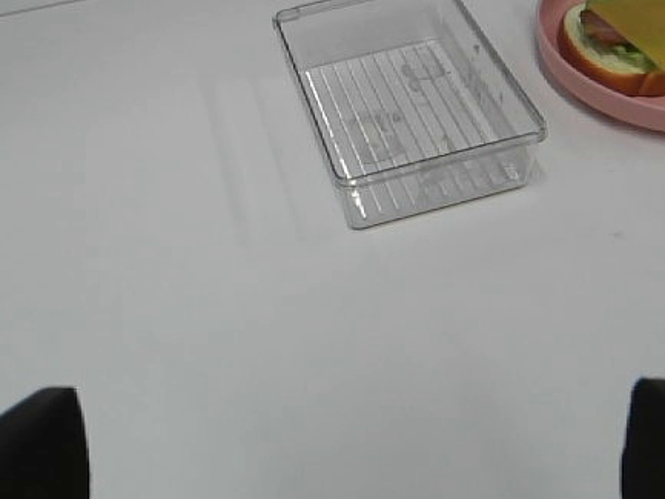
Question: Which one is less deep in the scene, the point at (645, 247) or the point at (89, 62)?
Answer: point at (645, 247)

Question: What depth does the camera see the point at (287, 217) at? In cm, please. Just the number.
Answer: 48.7

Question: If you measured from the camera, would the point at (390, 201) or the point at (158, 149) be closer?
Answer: point at (390, 201)

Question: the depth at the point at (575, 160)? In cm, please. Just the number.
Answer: 49.8

